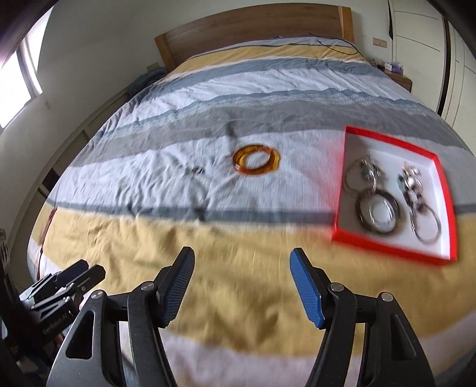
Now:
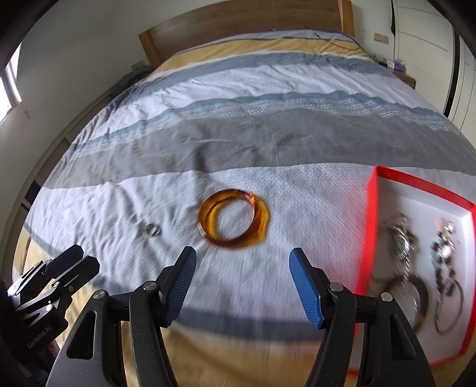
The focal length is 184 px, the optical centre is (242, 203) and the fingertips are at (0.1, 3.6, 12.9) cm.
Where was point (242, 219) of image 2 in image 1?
[262, 159]
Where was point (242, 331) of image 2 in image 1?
[265, 219]
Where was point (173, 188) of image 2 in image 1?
[212, 146]
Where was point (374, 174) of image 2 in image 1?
[344, 130]
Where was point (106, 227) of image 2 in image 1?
[155, 175]
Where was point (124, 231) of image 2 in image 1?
[172, 174]
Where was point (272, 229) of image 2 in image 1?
[281, 163]
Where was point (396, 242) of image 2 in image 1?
[364, 168]
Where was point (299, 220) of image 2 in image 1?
[298, 158]
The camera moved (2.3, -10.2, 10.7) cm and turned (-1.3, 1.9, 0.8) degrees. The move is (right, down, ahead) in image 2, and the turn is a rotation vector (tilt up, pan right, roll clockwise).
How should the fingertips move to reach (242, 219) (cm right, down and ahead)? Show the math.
Same point in image 1: (262, 159)
Lens distortion: small
Corrected for the turn = (262, 159) rotated by (1.3, -1.9, -0.8) degrees = (255, 154)
Shift in y = 154 - 219 = -65 px
Pixels from centre = 154 - 203 = -49 px
Depth = (focal length × move down - pixels from centre × move ahead) / shift = (184 × (-10.2) - (-49) × 10.7) / (-65) = (-1876.8 - (-524.3)) / (-65) = -1352.5 / (-65) = 20.8 cm
Right of the camera = (x - centre x) × depth / focal length = (242 - 242) × 20.8 / 184 = 0.0 cm
Down from the camera = (y - centre y) × depth / focal length = (219 - 203) × 20.8 / 184 = 1.8 cm
Offset = (right, down, depth) - fingertips = (0.0, 1.8, 20.8) - (0.1, 3.6, 12.9) = (-0.1, -1.8, 7.9) cm
Between the fingers? no
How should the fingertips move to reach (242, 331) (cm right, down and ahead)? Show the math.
Same point in image 1: (265, 219)
Lens distortion: too large to triangulate
Estimated depth ≈ 13.9 cm
Right of the camera ≈ 0.0 cm
Down from the camera ≈ 11.8 cm
Offset = (right, down, depth) - fingertips = (0.0, 11.8, 13.9) - (0.1, 3.6, 12.9) = (-0.1, 8.2, 1.0) cm
Between the fingers? no
